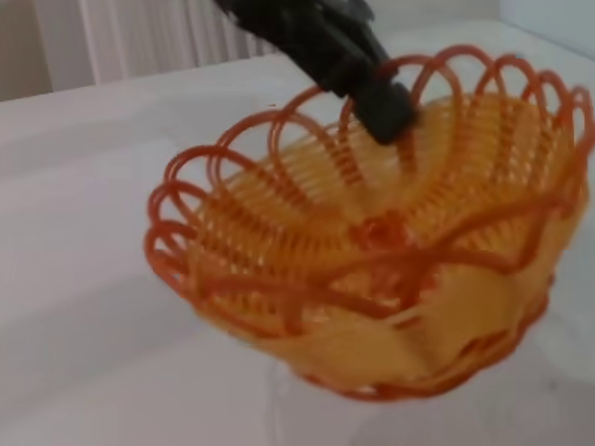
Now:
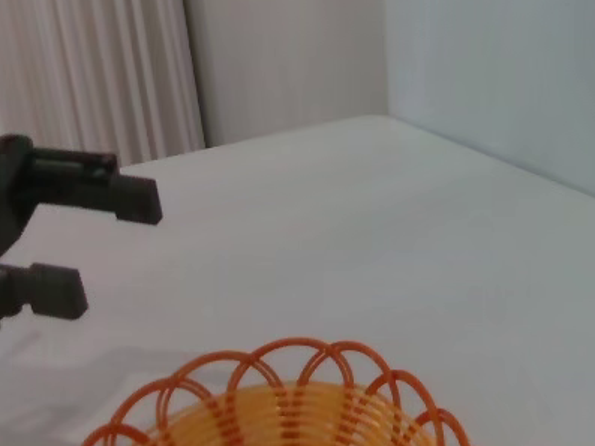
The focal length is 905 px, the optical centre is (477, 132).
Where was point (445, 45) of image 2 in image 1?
out of view
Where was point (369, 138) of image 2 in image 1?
[478, 43]
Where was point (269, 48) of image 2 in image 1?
out of view
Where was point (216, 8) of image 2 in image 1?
out of view
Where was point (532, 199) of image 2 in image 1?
out of view
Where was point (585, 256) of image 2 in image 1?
out of view
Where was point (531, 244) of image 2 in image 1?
out of view
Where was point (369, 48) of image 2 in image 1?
out of view
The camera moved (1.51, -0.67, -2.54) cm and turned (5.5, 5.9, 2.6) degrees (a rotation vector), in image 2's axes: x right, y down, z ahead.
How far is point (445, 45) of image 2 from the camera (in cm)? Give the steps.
Match in image 1: out of view, so can't triangulate
Depth by eye ≈ 81.1 cm
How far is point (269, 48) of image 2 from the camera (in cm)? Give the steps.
Match in image 1: out of view, so can't triangulate
Depth by eye ≈ 155.9 cm
